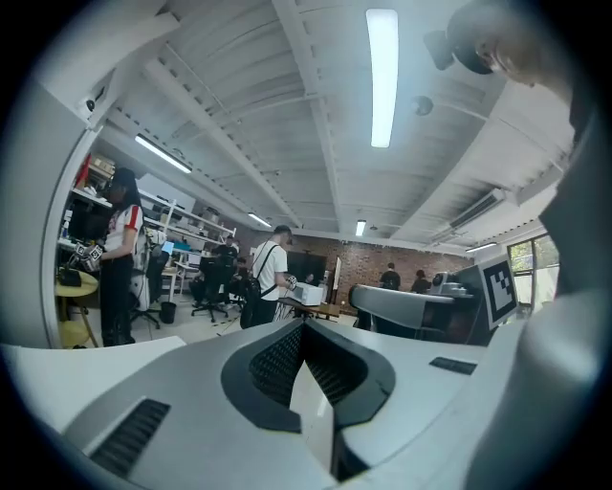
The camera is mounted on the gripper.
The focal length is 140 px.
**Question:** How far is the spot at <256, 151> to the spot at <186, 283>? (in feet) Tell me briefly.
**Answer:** roughly 10.8 feet

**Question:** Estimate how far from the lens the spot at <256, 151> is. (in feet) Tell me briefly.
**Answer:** 6.8 feet.

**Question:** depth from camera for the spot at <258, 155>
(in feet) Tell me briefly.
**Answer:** Maybe 7.1 feet.

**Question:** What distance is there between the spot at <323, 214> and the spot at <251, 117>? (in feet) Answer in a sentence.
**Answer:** That's roughly 10.2 feet.

